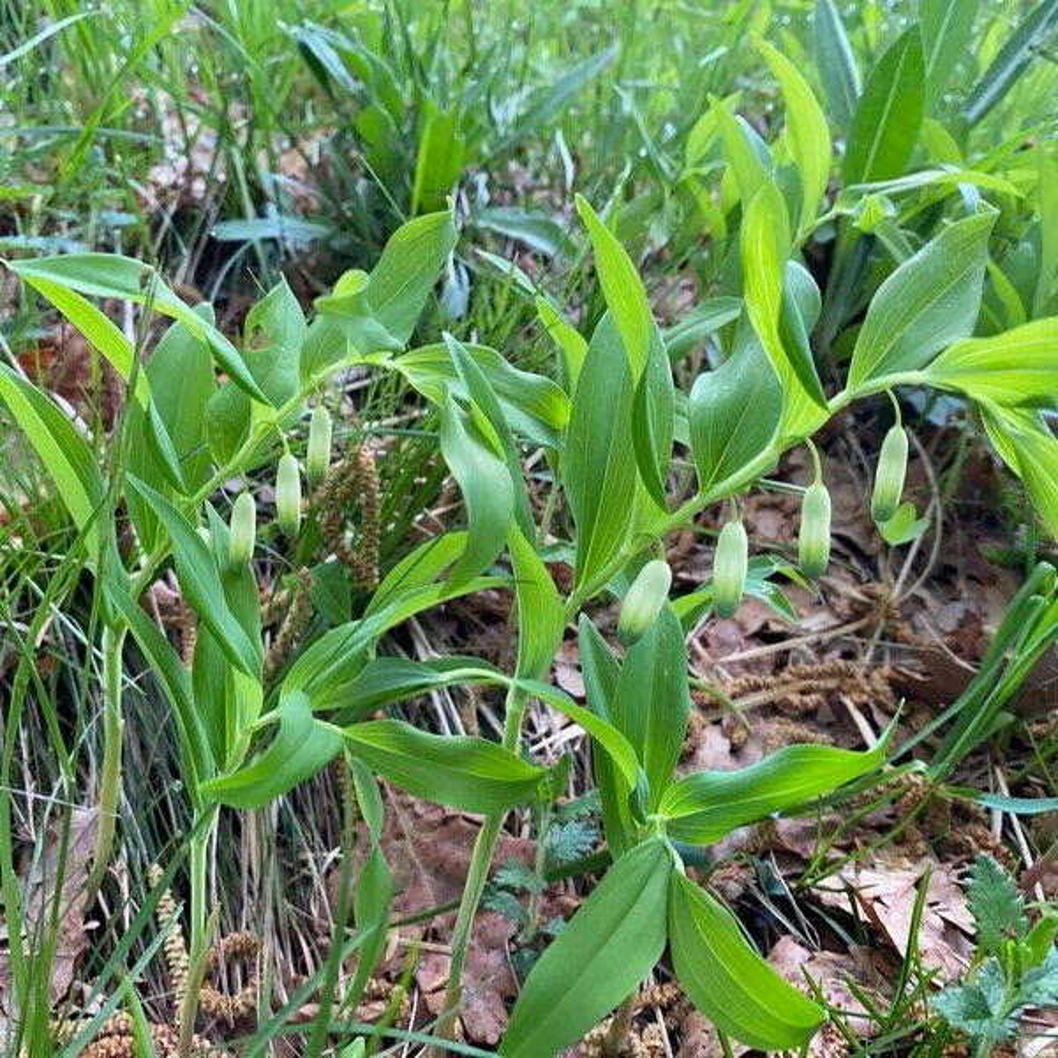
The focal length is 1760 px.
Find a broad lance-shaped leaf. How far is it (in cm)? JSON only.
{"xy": [637, 355], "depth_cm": 35.1}
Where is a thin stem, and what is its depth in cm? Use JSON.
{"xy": [478, 871], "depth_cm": 37.5}
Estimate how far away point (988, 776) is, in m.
0.495
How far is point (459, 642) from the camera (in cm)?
51.3
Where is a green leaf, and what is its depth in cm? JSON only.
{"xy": [600, 452], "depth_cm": 37.3}
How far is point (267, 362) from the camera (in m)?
0.385
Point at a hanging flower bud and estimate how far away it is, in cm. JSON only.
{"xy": [889, 475], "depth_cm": 36.1}
